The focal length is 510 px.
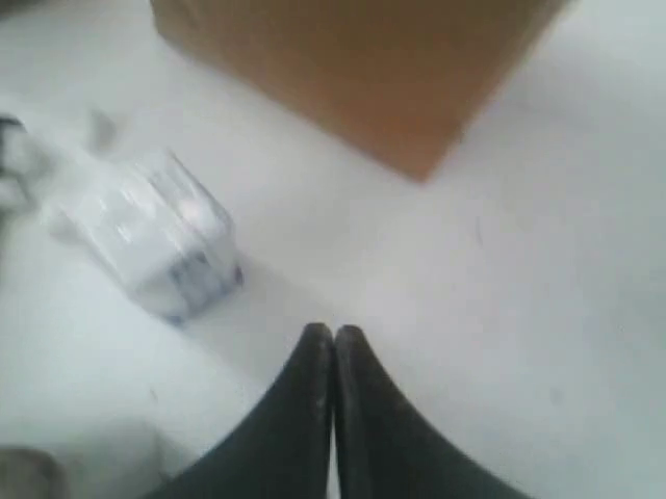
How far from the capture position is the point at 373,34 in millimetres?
210

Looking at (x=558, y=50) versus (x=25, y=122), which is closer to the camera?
(x=25, y=122)

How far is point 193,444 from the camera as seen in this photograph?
0.816 feet

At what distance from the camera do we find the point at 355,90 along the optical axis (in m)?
0.252

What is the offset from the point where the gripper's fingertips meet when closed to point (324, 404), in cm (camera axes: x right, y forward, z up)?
(-0.1, -3.6, 0.3)

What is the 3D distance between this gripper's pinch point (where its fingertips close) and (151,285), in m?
0.087

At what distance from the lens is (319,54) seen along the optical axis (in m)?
0.242

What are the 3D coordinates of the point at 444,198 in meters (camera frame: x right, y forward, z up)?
(0.069, 0.311, 0.018)

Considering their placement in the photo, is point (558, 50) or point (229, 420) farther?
point (558, 50)

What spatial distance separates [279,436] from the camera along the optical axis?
73 mm

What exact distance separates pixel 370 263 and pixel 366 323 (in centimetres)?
3.4

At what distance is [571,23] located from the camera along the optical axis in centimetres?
37.9

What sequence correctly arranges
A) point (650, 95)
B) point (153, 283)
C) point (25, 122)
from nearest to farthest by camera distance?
point (153, 283), point (25, 122), point (650, 95)

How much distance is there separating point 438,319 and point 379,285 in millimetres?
38

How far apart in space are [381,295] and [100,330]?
0.482 ft

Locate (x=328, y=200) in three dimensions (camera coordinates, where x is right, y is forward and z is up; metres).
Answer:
(-0.002, 0.301, 0.016)

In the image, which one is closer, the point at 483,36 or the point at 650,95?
the point at 483,36

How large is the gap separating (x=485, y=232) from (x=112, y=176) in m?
0.210

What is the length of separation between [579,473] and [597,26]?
1.004 ft

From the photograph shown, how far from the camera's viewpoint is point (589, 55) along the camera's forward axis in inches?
14.54

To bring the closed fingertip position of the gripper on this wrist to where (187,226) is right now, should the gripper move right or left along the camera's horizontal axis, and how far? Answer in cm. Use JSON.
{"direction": "left", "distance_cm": 5.0}

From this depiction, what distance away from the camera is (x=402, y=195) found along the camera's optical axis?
1.011 feet

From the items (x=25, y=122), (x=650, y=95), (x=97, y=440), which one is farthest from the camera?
(x=650, y=95)

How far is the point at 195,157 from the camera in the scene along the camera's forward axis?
30.0cm

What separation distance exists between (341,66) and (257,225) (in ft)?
0.331

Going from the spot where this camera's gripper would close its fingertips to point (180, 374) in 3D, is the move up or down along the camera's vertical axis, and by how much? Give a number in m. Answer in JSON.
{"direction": "down", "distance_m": 0.042}

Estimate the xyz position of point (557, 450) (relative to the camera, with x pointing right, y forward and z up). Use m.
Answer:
(0.118, 0.270, -0.116)
